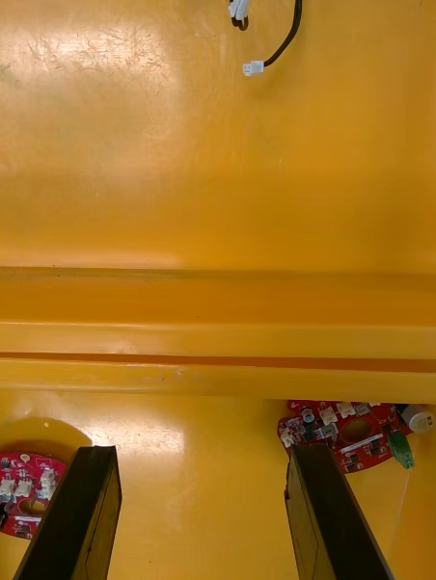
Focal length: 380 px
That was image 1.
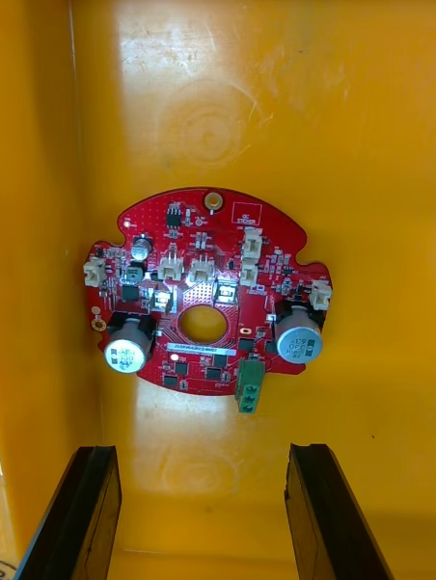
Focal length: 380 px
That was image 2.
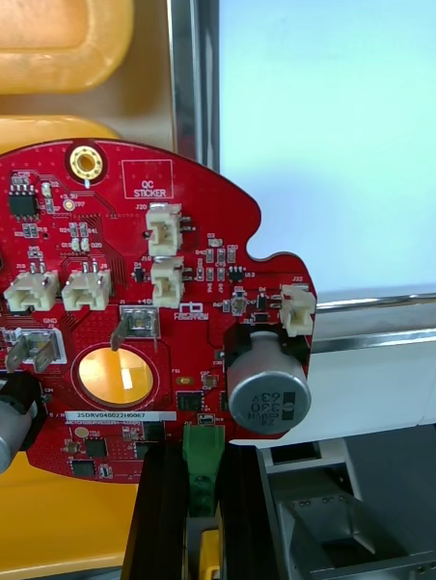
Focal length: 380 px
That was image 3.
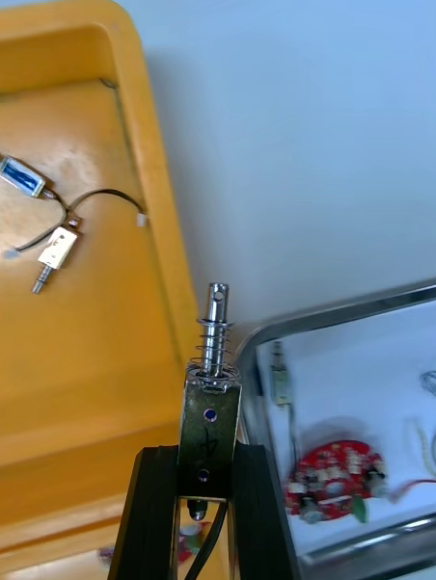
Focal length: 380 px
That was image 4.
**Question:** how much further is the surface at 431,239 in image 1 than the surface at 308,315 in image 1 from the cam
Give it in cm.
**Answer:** Roughly 4.7 centimetres.

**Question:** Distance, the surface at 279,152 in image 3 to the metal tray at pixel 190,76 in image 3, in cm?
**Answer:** Roughly 7.3 centimetres.

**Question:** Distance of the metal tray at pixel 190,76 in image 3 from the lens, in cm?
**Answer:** Roughly 17.7 centimetres.

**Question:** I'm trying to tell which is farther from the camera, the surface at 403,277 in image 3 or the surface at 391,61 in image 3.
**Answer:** The surface at 403,277 in image 3.

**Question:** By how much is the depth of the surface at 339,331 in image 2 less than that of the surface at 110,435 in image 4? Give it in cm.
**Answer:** 15.1 centimetres.

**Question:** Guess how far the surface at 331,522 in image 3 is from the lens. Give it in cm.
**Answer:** Roughly 54.2 centimetres.

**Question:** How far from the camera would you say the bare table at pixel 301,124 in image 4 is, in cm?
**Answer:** Roughly 28.9 centimetres.

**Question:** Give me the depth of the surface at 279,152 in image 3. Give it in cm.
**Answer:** Roughly 22.7 centimetres.

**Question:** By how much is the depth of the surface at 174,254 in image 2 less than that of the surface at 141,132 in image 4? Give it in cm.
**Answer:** 7.5 centimetres.

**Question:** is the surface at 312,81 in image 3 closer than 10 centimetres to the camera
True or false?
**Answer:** False.

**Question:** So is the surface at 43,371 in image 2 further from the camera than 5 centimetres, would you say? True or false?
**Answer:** True.

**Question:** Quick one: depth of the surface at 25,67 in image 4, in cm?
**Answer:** Roughly 22.4 centimetres.

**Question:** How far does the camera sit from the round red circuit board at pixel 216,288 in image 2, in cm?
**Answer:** Roughly 14.0 centimetres.

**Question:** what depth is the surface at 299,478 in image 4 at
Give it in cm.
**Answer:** Roughly 33.0 centimetres.

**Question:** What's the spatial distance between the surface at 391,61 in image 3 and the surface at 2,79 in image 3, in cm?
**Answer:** Roughly 20.3 centimetres.

